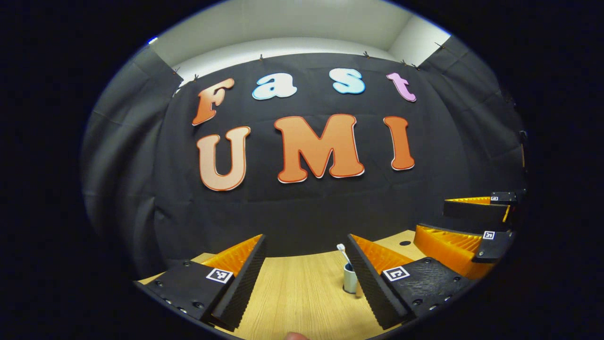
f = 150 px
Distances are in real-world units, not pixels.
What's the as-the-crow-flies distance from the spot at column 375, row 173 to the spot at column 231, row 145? 617mm.
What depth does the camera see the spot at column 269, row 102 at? 595mm.
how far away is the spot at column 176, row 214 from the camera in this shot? 566mm.
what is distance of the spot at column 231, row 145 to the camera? 579mm.
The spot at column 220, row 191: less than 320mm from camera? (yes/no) No.
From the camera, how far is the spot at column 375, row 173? 571mm.
